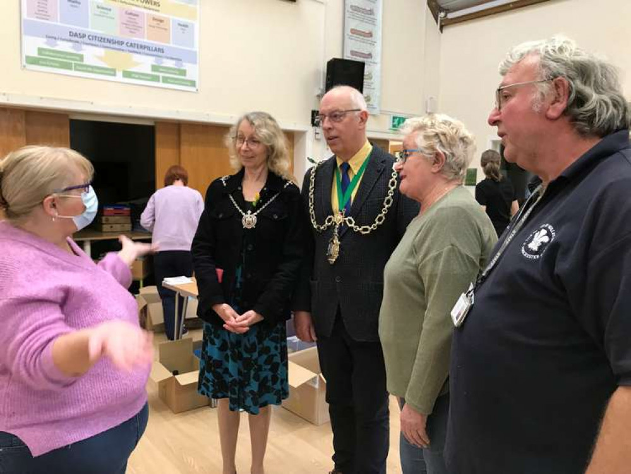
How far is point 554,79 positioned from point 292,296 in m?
1.32

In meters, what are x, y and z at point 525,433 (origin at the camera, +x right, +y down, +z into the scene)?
(0.41, 0.38, 0.91)

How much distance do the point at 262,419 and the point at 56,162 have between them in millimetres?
1363

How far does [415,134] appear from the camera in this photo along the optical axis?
4.77 feet

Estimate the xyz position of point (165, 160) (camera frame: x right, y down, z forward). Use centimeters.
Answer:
(-163, -84, 509)

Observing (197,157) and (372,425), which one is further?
(197,157)

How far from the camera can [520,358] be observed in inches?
34.9

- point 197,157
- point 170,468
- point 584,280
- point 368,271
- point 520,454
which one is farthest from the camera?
point 197,157

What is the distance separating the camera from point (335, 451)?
6.60 feet

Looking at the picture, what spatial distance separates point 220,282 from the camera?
6.31ft

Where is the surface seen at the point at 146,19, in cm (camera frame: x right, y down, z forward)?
(-167, -215, 462)

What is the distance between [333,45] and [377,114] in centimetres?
112

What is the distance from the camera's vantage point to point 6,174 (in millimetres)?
1089

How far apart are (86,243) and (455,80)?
5.56 m

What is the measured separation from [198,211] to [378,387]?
2.87 m

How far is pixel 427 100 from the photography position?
7.13 meters

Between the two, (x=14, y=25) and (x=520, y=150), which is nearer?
(x=520, y=150)

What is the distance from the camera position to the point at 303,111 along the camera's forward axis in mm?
5902

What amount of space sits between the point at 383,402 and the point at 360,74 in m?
4.98

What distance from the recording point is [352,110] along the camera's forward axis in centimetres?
183

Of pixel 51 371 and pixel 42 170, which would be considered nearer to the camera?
pixel 51 371

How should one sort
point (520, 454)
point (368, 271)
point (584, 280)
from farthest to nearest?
point (368, 271)
point (520, 454)
point (584, 280)

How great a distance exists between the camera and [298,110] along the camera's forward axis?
5.85m
